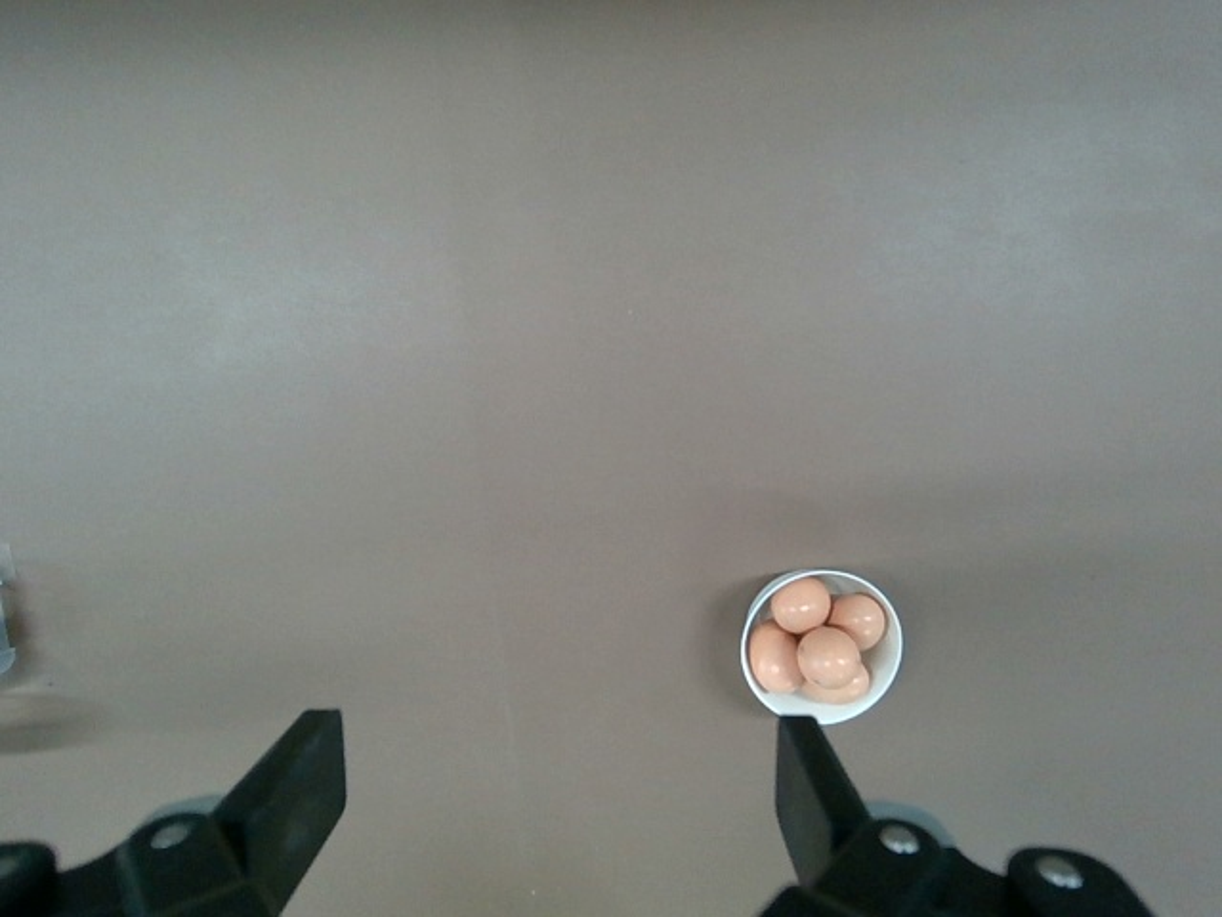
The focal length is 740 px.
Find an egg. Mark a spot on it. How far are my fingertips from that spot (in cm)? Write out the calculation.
Where the fingertips would meet: at (566, 730), depth: about 16.4 cm
Egg: at (799, 606), depth: about 52.9 cm
Ahead = object depth - fingertip depth = 52.9 - 16.4 = 36.5 cm
Right of the fingertips: about 14.2 cm
Down from the fingertips: about 4.4 cm
Distance = sqrt(ahead^2 + right^2 + down^2) = sqrt(36.5^2 + 14.2^2 + 4.4^2) = 39.4 cm
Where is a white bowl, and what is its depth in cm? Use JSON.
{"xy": [884, 654], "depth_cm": 54.6}
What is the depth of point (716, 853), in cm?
60.5
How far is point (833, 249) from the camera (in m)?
0.545
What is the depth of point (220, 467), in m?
0.568
